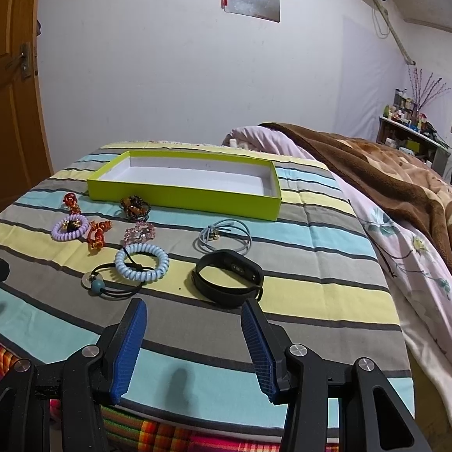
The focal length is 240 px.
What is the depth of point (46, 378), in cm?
6.3
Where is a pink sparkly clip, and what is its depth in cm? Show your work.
Pixel: (142, 231)
Edge pixels: (124, 234), (154, 230)
Size in pixels = sqrt((154 - 124)^2 + (234 - 230)^2) = 30 px
True size ≈ 3.6 cm
Depth = focal length * true size / size in pixels = 240 * 3.6 / 30 = 28.8 cm
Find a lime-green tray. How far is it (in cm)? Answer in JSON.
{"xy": [240, 186], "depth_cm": 37.9}
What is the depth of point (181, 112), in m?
1.297
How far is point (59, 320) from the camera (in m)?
0.178
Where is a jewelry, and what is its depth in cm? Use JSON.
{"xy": [138, 275], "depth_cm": 21.2}
